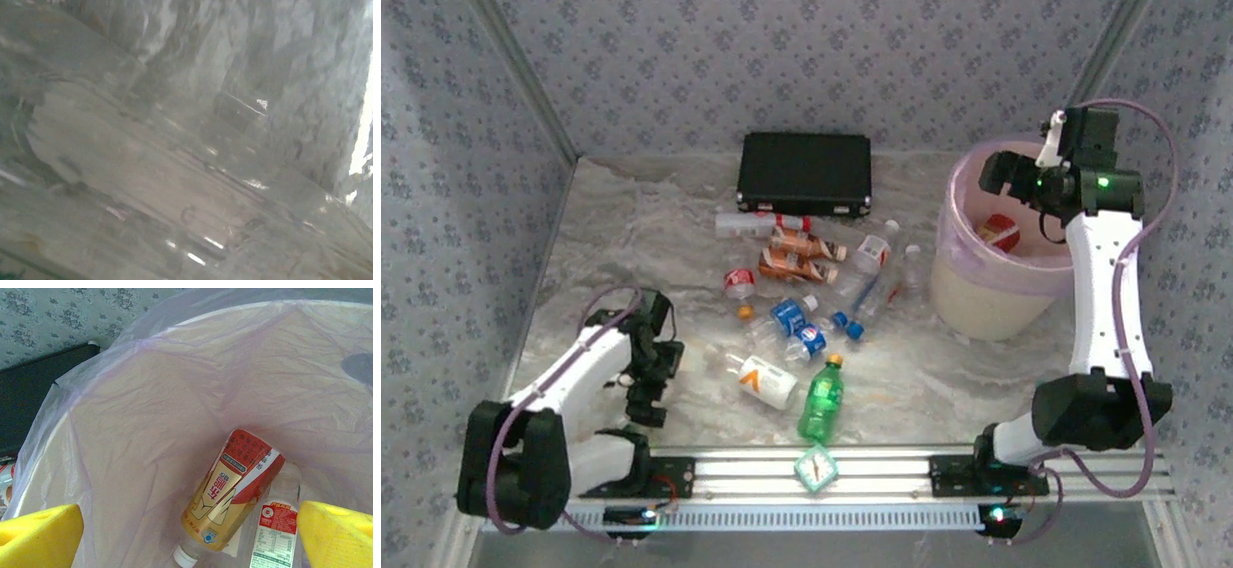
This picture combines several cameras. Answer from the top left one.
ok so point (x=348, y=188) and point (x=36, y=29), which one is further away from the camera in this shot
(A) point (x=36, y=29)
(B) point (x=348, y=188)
(B)
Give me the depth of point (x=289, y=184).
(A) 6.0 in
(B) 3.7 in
(B)
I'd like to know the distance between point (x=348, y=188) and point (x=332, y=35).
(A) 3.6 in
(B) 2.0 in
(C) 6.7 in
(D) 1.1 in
(B)
